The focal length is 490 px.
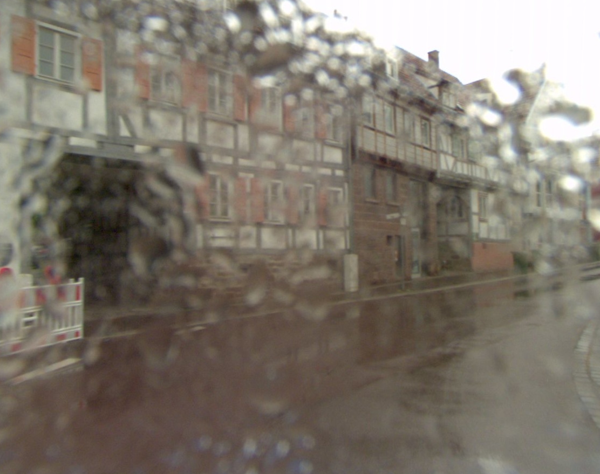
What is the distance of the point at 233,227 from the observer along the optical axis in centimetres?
1301

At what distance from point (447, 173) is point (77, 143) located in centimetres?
1708

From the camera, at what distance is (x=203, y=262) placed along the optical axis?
12.4 m

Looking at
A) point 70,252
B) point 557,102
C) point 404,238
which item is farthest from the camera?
point 557,102

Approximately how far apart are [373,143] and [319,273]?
551cm

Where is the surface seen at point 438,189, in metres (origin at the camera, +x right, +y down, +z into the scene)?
(6.20, -2.13, 22.73)

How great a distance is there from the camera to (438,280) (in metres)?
18.4

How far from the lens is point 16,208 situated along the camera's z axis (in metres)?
9.21

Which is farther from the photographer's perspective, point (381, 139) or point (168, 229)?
point (381, 139)

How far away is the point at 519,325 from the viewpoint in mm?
8927

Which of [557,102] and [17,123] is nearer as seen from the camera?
[17,123]

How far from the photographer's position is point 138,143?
11173 mm

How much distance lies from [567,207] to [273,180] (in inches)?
1259

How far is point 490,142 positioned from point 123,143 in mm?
20825

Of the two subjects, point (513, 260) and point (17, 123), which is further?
point (513, 260)

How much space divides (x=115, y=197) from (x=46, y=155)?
5.25 metres

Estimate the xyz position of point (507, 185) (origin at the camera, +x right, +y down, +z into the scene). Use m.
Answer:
(11.19, -2.80, 27.58)

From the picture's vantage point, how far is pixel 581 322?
9129 millimetres

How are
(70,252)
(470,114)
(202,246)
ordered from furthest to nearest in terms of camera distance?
(470,114), (70,252), (202,246)

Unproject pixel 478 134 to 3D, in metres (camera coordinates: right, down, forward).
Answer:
(8.76, -5.07, 25.08)

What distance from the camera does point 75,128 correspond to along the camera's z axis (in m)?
10.1

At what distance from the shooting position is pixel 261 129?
13.9m

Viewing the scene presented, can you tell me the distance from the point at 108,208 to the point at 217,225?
470cm
